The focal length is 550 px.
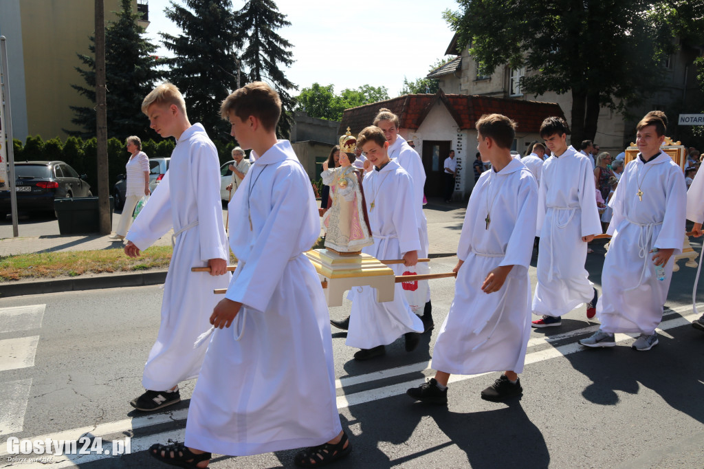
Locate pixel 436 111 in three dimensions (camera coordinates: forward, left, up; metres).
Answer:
(21.44, -3.31, 4.81)

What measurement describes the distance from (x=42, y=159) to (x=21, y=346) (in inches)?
788

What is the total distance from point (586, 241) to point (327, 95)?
245 feet

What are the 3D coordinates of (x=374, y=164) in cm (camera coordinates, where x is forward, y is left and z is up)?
(484, -20, 62)

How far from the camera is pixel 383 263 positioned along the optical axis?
4332mm

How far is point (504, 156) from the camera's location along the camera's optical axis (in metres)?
3.91

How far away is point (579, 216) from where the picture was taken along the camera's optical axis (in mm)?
6141

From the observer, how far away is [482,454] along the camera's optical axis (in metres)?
3.34

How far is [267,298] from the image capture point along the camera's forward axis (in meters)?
2.70

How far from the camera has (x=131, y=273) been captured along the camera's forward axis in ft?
26.1

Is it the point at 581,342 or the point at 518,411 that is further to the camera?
the point at 581,342

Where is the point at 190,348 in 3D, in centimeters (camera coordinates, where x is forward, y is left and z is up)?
(373, 109, -77)

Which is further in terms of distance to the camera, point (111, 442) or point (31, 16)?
point (31, 16)

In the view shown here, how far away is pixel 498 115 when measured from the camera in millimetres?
3965

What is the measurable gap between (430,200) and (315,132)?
13.7m

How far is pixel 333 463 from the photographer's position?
3.17 metres

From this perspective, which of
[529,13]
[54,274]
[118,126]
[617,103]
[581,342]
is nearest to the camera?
[581,342]

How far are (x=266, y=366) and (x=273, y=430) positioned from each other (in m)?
0.33

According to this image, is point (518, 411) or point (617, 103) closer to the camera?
point (518, 411)

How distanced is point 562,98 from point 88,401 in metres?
27.2

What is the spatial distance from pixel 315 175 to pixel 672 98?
1842 cm

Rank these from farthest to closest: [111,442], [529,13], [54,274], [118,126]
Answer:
1. [118,126]
2. [529,13]
3. [54,274]
4. [111,442]

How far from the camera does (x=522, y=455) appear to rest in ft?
10.9
